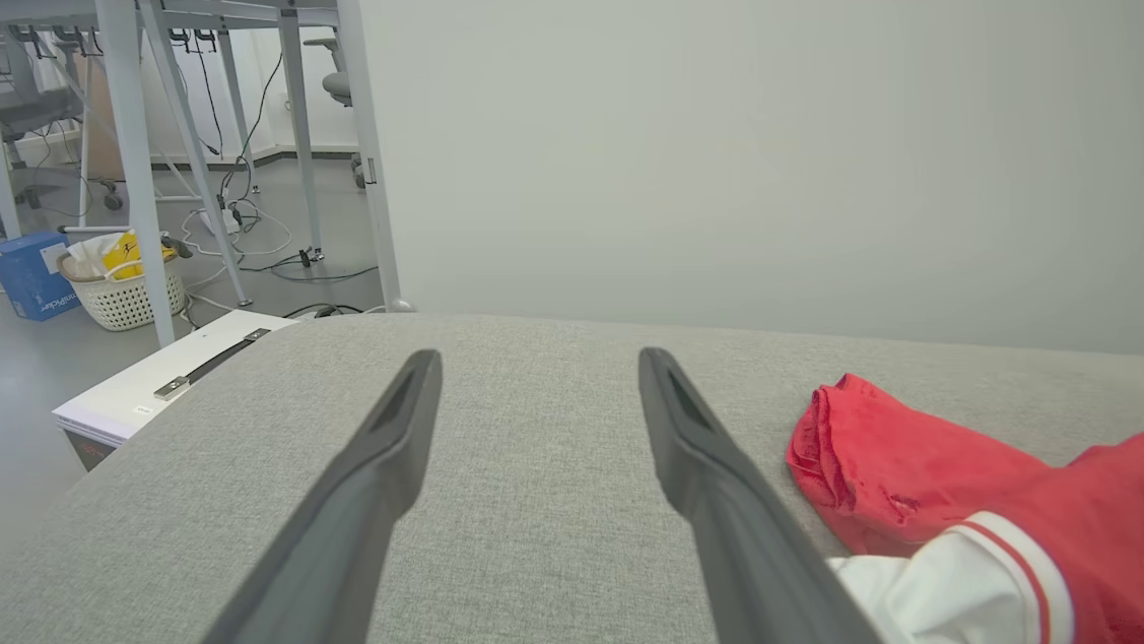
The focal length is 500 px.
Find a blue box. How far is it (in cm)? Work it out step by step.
Pixel: (39, 291)
Edges: (24, 236), (49, 316)
Apparent size = sqrt((49 - 24)^2 + (316 - 236)^2) = 84 px
Physical size: about 21.5 cm
Distance = focal length * physical size / apparent size = 500 * 21.5 / 84 = 128.0 cm
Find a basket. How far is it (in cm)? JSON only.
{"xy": [116, 301], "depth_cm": 121.7}
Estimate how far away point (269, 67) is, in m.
2.687
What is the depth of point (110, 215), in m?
2.094
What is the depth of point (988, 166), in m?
0.526
